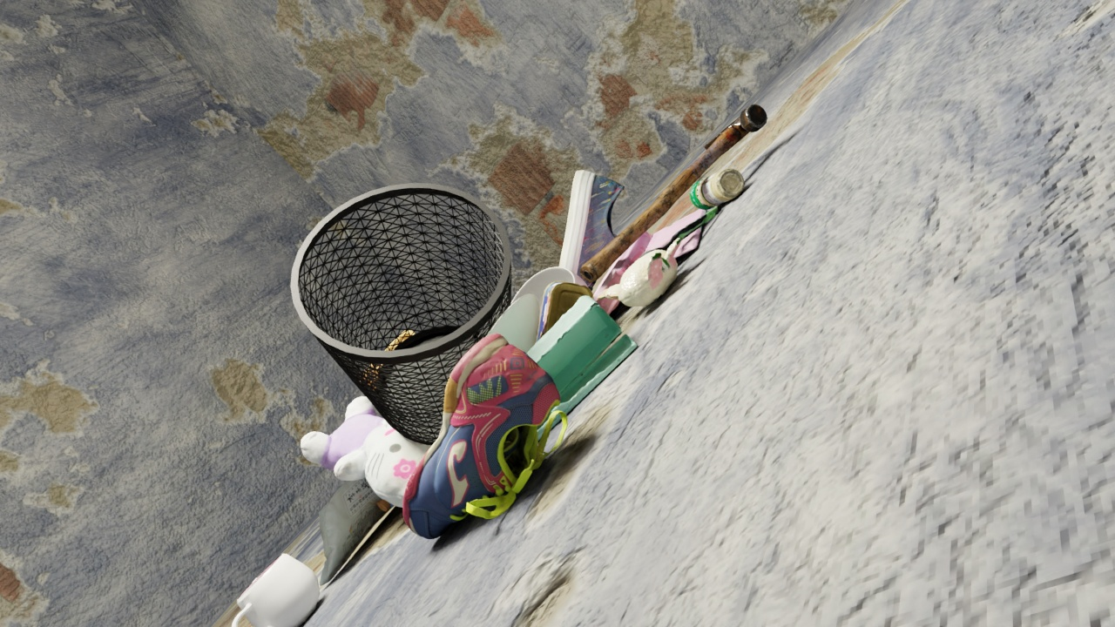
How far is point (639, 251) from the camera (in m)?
1.011
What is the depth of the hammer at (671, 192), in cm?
102.0
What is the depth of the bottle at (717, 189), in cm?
103.5
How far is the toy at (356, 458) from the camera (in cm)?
100.3
